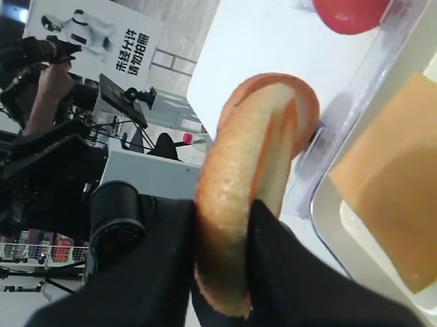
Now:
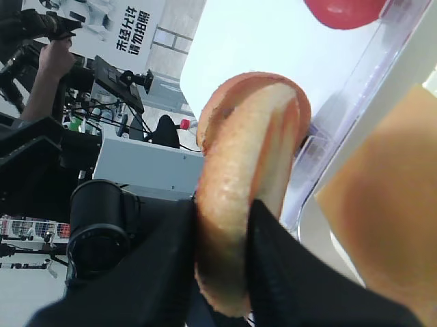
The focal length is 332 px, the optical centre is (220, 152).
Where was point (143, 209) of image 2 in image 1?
[159, 207]
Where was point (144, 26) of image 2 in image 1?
[143, 47]
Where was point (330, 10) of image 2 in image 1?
[337, 18]
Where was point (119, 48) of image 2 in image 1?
[119, 68]
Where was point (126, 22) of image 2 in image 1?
[126, 44]
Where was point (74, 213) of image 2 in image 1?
[95, 211]
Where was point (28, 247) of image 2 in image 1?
[22, 270]
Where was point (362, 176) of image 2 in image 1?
[373, 151]
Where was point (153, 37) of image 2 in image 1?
[152, 58]
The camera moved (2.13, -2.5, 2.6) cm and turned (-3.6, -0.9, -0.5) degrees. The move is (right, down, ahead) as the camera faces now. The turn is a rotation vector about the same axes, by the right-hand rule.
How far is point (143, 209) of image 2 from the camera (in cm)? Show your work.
Same point in image 1: (159, 207)
Lens distortion: small
With the camera's turn undone = (159, 207) rotated by (3.6, 0.9, 0.5) degrees = (164, 185)
Parallax in y = 185 - 209 = -24 px
Pixels from centre = 185 - 152 = 33 px
Depth = (focal length · move down - pixels from centre · move ahead) / parallax = (332 · (-2.5) - 33 · 2.6) / (-24) = (-830 - 85.8) / (-24) = -915.8 / (-24) = 38.2 cm
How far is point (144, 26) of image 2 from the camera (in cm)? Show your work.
Same point in image 1: (143, 47)
Lens distortion: small
With the camera's turn undone = (143, 47) rotated by (3.6, 0.9, 0.5) degrees = (148, 23)
Parallax in x = 148 - 144 = 4 px, too small to triangulate
Depth ≈ 233.6 cm
